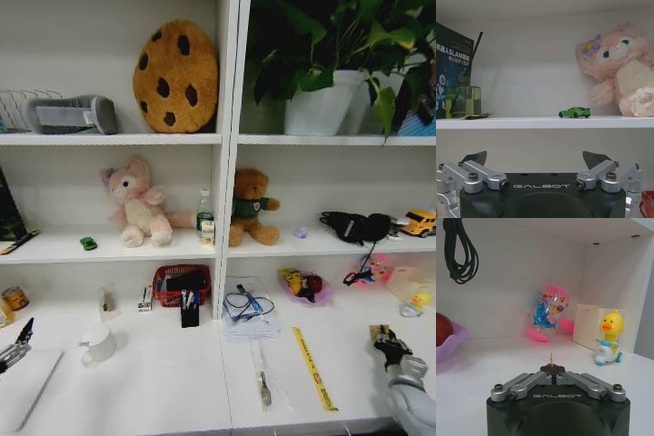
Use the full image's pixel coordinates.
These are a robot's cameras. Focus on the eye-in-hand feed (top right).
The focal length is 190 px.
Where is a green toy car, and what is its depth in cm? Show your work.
Location: (574, 112)
Endpoints: (559, 112), (590, 112)
Size in pixels = 590 - 559 = 31 px
True size ≈ 7.6 cm
Distance = focal length × true size / size in pixels = 190 × 7.6 / 31 = 46.6 cm
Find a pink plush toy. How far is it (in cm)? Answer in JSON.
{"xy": [631, 74], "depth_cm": 51.5}
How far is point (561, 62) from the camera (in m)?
0.635
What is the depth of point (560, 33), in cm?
63.2
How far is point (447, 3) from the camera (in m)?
0.559
